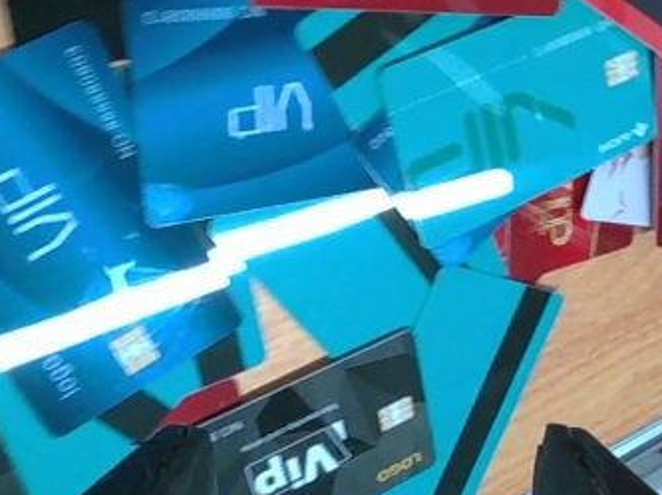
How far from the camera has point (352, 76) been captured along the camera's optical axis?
0.628 feet

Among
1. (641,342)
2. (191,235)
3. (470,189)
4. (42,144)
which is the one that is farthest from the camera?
(641,342)

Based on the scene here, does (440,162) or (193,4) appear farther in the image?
(440,162)

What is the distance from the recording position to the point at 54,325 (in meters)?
0.18

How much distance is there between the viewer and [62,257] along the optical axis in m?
0.18

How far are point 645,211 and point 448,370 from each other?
0.09m

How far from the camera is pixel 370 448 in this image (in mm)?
240

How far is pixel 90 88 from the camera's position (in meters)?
0.17

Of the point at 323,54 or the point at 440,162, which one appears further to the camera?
the point at 440,162

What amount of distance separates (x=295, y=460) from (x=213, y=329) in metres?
0.05

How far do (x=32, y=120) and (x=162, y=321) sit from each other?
0.189 ft

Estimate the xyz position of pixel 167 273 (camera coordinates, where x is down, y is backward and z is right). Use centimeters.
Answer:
(0.6, -19.1, -3.9)

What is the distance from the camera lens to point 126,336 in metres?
0.19

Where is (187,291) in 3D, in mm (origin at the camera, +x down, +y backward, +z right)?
(10, -195, -35)

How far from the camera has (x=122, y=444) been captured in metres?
0.20

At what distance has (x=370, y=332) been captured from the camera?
225 mm

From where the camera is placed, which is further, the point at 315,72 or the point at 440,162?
the point at 440,162

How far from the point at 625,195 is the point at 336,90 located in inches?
4.36

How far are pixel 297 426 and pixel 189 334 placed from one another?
0.150 feet

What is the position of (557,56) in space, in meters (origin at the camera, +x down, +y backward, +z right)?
(-0.053, -0.212, 0.063)

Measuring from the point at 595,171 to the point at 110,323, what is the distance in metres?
0.15

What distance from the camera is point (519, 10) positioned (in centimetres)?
20.0

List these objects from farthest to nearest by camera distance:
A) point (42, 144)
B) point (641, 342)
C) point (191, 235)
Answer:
point (641, 342)
point (191, 235)
point (42, 144)
